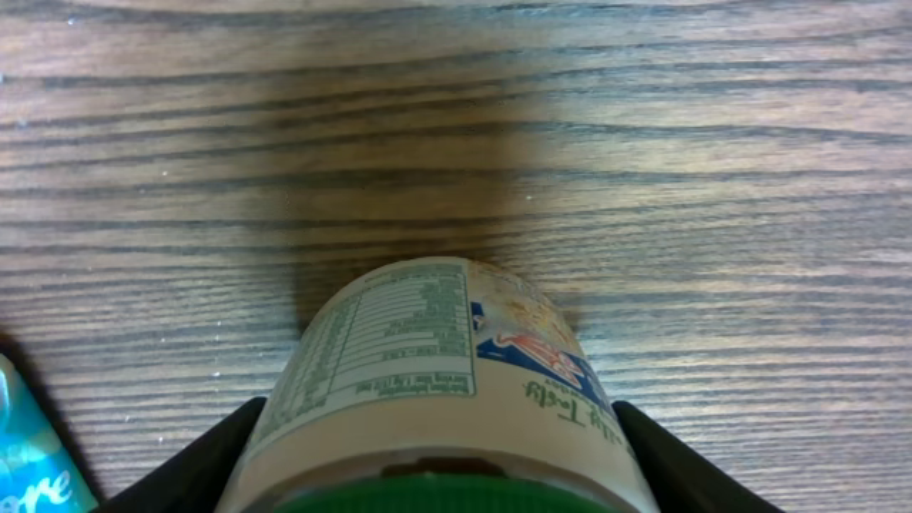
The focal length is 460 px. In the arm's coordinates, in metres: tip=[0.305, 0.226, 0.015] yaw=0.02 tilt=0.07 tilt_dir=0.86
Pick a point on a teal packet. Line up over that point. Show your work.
Teal packet: pixel (43, 485)
Where the gripper would land: (447, 360)
Error right in the image ≈ -0.101 m
Error up in the image ≈ -0.028 m
Image right, in the arm's axes = (cos(yaw), sin(yaw)) = (cos(0.02), sin(0.02)) = (1.000, 0.020)
Image up, in the arm's axes = (-sin(yaw), cos(yaw)) = (-0.020, 1.000)
Move = error right * image right + error up * image up = -0.101 * (1.000, 0.020) + (-0.028) * (-0.020, 1.000) = (-0.100, -0.030) m
Target = tip + move = (0.305, 0.226) + (-0.100, -0.030) = (0.205, 0.196) m
Length of the move = sqrt((-0.100)^2 + (-0.030)^2) = 0.104 m
Lined up before moving (within 0.02 m)? 0.104 >= 0.02, so no
